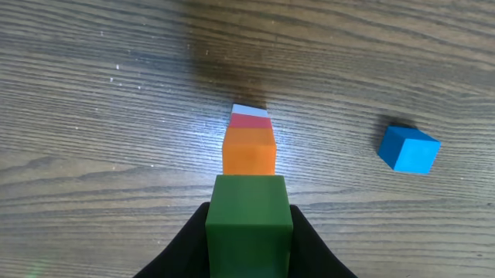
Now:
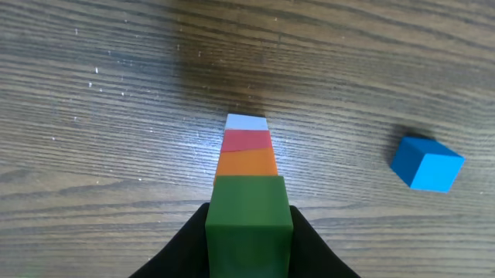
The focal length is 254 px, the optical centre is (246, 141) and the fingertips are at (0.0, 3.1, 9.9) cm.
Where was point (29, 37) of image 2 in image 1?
[61, 39]
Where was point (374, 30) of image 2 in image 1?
[358, 31]
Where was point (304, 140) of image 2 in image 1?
[299, 129]
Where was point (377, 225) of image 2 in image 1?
[368, 210]
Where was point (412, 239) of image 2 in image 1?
[401, 224]
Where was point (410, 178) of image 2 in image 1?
[393, 163]
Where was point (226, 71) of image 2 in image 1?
[230, 67]
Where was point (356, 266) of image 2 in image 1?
[350, 249]
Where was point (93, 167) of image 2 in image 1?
[111, 155]
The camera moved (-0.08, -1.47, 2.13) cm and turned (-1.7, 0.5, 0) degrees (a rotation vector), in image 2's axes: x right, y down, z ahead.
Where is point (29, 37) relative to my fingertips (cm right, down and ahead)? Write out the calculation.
Match in image 1: (61, 39)
Lens distortion: small
Without the rotation = (61, 39) rotated by (1.7, -0.5, 0) degrees = (55, 29)
Shift in x = 55 − 29 = 26 px
Pixels from centre = 55 − 246 = -191 px
Depth = (focal length × move right − pixels from centre × move ahead) ÷ shift = (254 × (-0.08) − (-191) × 2.13) ÷ 26 = (-20.32 − (-406.83)) ÷ 26 = 386.51 ÷ 26 = 14.9 cm
Right of the camera ≈ -12.9 cm
Down from the camera ≈ -6.2 cm
From the fingertips = (right, down, depth) − fingertips = (-12.9, -6.2, 14.9) − (0.0, 3.1, 9.9) = (-12.9, -9.3, 5.0) cm
Between the fingers? no
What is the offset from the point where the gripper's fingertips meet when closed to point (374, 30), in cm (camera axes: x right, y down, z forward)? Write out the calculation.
Match in image 1: (358, 31)
Lens distortion: small
Without the rotation = (358, 31) rotated by (1.7, -0.5, 0) degrees = (357, 22)
Shift in x = 357 − 374 = -17 px
Pixels from centre = 357 − 246 = 111 px
Depth = (focal length × move right − pixels from centre × move ahead) ÷ shift = (254 × (-0.08) − 111 × 2.13) ÷ (-17) = (-20.32 − 236.43) ÷ (-17) = -256.75 ÷ (-17) = 15.1 cm
Right of the camera = (x − centre x) × depth ÷ focal length = (374 − 246) × 15.1 ÷ 254 = 7.6 cm
Down from the camera = (y − centre y) × depth ÷ focal length = (30 − 141) × 15.1 ÷ 254 = -6.6 cm
From the fingertips = (right, down, depth) − fingertips = (7.6, -6.6, 15.1) − (0.0, 3.1, 9.9) = (7.6, -9.7, 5.2) cm
Between the fingers? no
